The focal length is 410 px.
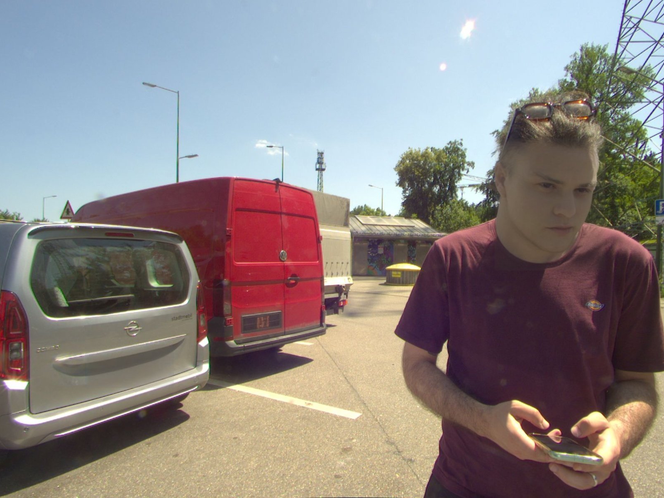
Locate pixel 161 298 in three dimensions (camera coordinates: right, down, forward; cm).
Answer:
(-159, 42, 367)

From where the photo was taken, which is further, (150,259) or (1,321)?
(150,259)

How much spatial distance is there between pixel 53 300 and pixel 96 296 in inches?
10.8

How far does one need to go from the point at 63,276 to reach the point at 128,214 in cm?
344

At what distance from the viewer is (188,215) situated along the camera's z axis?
5.41 m

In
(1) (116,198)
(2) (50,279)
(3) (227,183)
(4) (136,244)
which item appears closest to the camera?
(2) (50,279)

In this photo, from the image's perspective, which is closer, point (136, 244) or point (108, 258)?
point (108, 258)

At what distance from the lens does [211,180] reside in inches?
207

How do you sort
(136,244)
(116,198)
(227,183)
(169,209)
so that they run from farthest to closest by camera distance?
(116,198) → (169,209) → (227,183) → (136,244)

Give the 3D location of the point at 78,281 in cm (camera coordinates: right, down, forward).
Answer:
(-195, 24, 310)

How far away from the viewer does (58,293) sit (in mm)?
3127

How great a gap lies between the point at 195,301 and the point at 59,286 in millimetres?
1088

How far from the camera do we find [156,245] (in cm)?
370

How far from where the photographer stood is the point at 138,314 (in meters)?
3.39

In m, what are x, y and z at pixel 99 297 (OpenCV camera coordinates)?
(-1.88, 0.37, 3.23)

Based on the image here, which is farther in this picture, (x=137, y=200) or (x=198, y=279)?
(x=137, y=200)

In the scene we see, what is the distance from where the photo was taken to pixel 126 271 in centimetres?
343

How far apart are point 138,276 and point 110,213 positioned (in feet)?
10.3

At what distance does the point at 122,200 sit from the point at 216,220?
255 cm

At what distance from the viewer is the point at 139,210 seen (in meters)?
6.25

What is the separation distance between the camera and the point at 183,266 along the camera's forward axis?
3.91 metres

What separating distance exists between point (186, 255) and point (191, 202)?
5.60 ft

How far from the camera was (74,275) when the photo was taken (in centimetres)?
334
